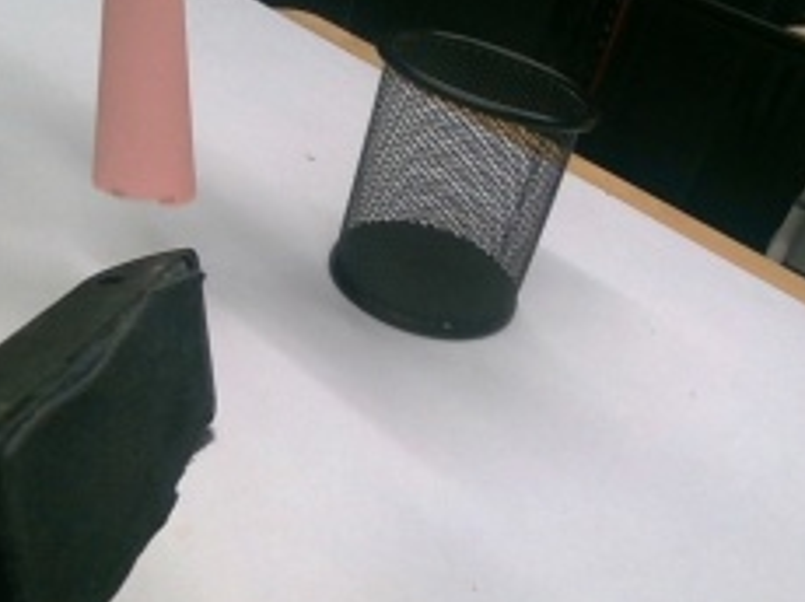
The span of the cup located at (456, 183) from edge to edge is 7.6 centimetres.
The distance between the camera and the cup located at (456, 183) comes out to 27.2 centimetres.
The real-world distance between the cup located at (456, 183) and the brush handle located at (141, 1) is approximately 11.5 centimetres.
